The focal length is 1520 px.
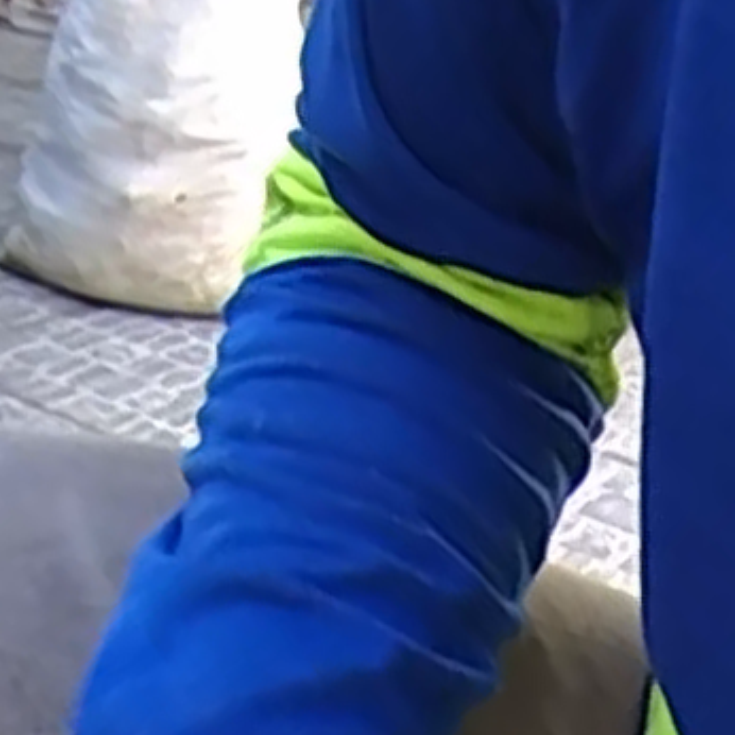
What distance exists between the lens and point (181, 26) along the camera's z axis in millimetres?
1569

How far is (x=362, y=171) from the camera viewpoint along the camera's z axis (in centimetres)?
35.1

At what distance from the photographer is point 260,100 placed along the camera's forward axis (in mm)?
1616

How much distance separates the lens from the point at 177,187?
163.7 cm

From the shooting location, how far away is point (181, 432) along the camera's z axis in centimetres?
149.4

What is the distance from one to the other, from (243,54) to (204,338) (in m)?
0.310

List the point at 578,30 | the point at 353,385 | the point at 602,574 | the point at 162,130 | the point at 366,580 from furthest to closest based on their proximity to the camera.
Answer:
1. the point at 162,130
2. the point at 602,574
3. the point at 353,385
4. the point at 366,580
5. the point at 578,30

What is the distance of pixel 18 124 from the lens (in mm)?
2433

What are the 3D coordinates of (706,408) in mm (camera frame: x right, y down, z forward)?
(50, 6, 226)

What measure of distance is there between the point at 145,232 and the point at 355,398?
52.95 inches

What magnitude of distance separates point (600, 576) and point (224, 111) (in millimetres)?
1227

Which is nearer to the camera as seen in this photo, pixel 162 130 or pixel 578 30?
pixel 578 30

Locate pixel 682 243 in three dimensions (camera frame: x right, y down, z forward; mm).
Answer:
(45, -18, 223)

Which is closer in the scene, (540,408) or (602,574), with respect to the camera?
(540,408)

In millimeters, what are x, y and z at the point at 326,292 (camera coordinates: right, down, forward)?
(-10, -18, 359)

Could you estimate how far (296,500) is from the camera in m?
0.319

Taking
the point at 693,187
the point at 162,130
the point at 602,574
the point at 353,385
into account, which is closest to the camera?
the point at 693,187

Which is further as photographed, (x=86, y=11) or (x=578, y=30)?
(x=86, y=11)

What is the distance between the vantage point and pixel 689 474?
234 mm

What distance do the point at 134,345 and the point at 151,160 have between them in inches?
8.08

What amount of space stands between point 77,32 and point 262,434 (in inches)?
54.72

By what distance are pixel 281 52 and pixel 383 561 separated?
138.0 centimetres

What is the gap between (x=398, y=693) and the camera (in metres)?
0.289
